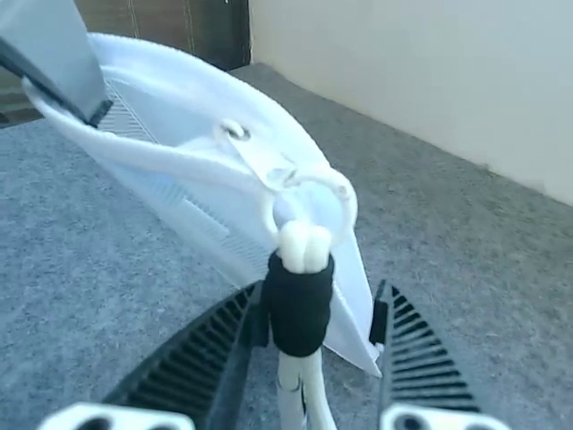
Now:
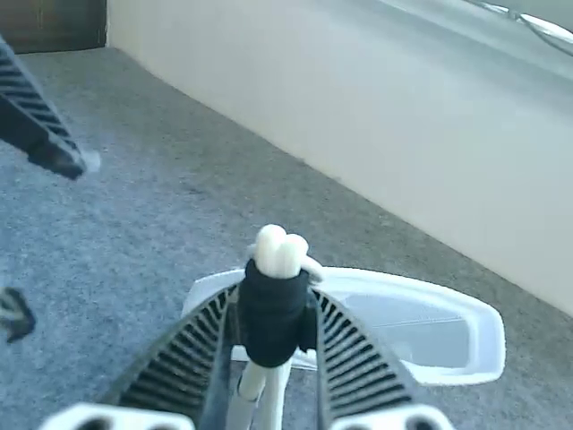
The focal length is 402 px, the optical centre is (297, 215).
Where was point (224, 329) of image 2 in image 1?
on the gripper
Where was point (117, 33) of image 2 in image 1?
[261, 47]
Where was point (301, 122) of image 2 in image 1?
[482, 116]
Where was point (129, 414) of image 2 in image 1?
on the gripper
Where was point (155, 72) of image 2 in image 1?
[300, 82]
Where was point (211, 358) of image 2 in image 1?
on the gripper
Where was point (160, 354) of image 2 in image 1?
on the gripper
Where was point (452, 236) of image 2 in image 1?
out of view
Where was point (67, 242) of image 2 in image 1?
[206, 289]
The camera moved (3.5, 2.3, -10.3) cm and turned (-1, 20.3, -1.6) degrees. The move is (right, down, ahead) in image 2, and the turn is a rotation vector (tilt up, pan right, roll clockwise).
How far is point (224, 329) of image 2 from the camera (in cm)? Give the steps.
In image 1: it moves with the camera, so can't triangulate
Depth ≈ 10.6 cm
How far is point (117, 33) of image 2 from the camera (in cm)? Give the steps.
In image 1: (261, 47)
Lens distortion: small
Without the rotation = (261, 47) rotated by (1, -20.3, 1.6) degrees = (111, 18)
Shift in y = 18 - 33 = -15 px
Pixels from centre = 18 - 215 = -197 px
Depth = (focal length × move down - pixels from centre × move ahead) / shift = (402 × 2.3 - (-197) × (-10.3)) / (-15) = (924.6 - 2029.1) / (-15) = -1104.5 / (-15) = 73.6 cm
